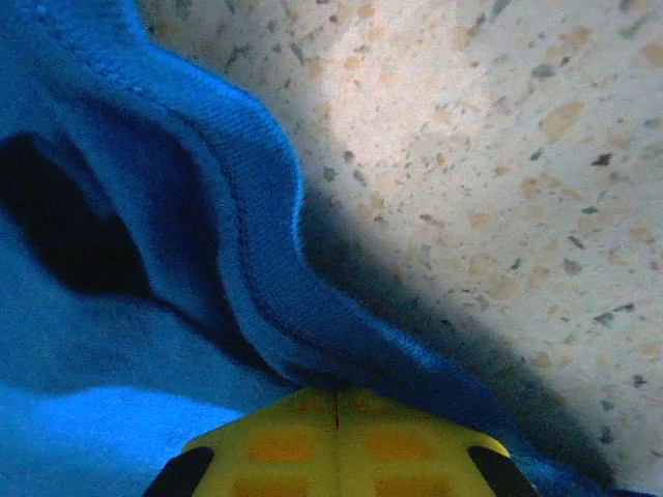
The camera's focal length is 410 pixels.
Operator: How far is the stitched hem at (259, 238) from me, looking through this camera (inches)? No need to be exact. Return JSON.
Robot: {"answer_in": 3}
Operator: Relative to the hand, does the stitched hem at (259, 238) fall on the left or right? Return JSON.
Robot: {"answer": "left"}
